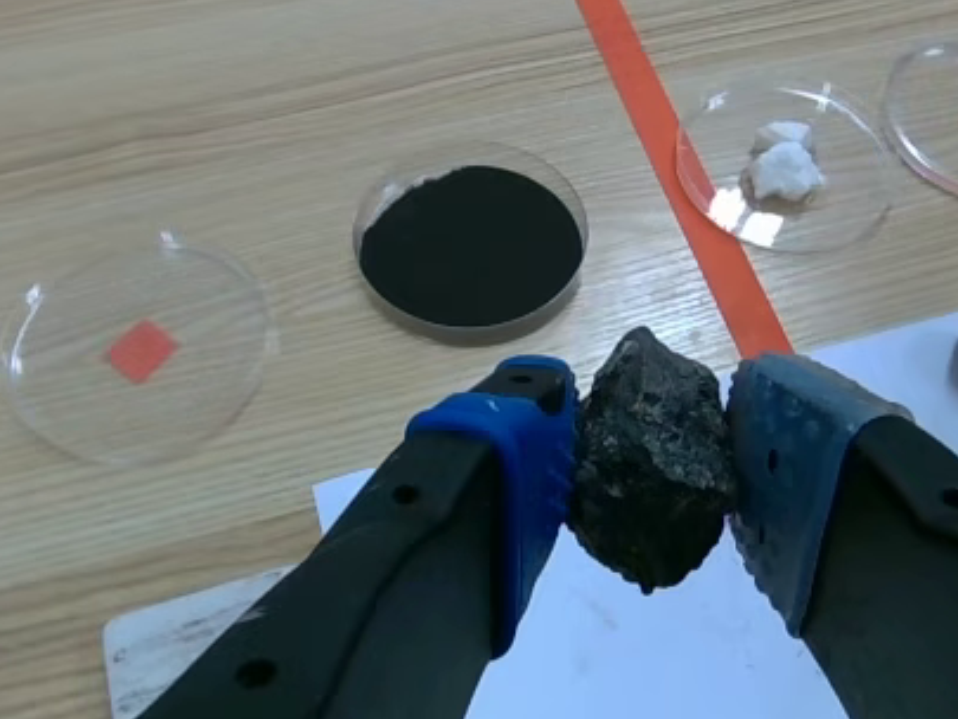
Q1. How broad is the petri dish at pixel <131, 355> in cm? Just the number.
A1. 9.0

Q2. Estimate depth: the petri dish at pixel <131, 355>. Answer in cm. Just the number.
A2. 32.7

